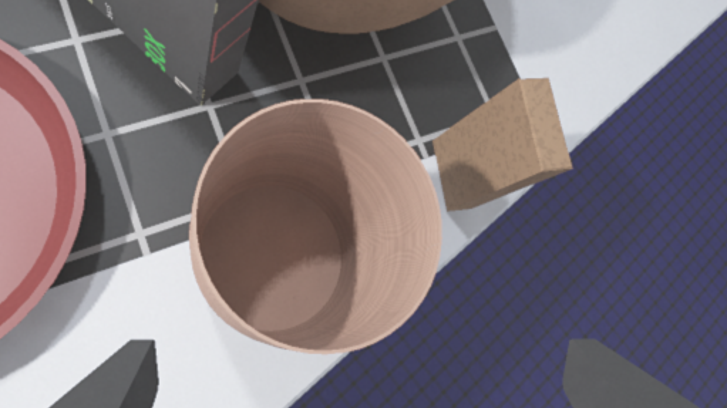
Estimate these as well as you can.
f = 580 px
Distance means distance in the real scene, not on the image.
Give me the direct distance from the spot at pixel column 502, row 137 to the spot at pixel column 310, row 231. 3.7 inches
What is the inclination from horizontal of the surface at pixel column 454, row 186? 90 deg
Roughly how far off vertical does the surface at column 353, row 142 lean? 1 deg
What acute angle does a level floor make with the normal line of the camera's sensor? 68 deg
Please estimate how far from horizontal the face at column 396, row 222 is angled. 88 deg
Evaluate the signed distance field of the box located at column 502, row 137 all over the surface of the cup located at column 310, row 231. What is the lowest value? 2.2 inches
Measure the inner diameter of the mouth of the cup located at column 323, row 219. 3.0 inches
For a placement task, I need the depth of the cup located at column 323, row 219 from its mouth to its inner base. 3.7 inches
